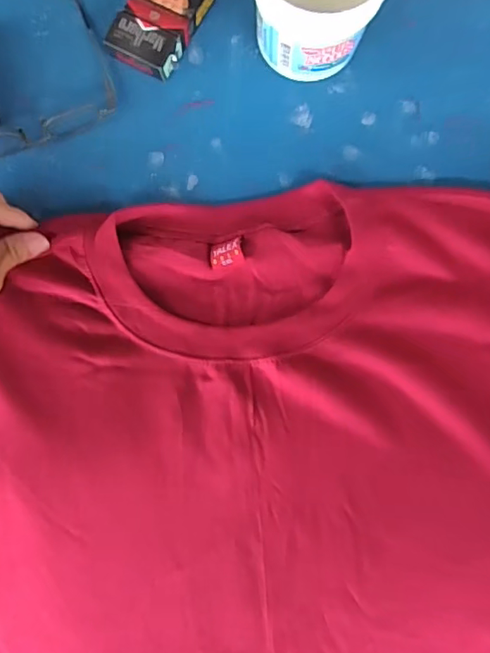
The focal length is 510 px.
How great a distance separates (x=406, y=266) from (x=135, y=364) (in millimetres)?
205

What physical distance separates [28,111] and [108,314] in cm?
17.4

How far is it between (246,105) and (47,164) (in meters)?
0.16

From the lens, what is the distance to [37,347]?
0.35 meters

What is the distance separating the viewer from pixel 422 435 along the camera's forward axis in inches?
13.96

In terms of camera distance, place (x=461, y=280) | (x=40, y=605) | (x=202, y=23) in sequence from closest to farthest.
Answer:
(x=40, y=605), (x=461, y=280), (x=202, y=23)

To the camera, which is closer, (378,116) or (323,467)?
(323,467)

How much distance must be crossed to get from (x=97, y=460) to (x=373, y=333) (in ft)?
0.70

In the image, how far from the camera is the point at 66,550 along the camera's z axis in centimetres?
33.3

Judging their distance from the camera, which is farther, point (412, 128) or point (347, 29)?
point (412, 128)

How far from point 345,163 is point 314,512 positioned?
0.26 m

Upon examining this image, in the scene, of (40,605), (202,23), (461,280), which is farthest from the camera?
(202,23)

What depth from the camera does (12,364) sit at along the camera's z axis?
13.84 inches

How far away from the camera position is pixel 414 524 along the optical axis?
346mm

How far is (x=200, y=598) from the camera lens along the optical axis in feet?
1.08

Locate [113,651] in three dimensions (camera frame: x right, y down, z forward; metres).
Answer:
(-0.087, 0.214, 0.322)

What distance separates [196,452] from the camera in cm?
34.8

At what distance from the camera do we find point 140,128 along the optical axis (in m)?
0.39

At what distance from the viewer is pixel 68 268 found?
364 mm

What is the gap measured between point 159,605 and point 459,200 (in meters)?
0.36

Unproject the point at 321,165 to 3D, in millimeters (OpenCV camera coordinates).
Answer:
(57, -122, 392)

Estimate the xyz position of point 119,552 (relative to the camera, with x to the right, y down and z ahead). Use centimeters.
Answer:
(-8.5, 15.3, 33.3)

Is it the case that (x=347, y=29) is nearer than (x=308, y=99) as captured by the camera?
Yes
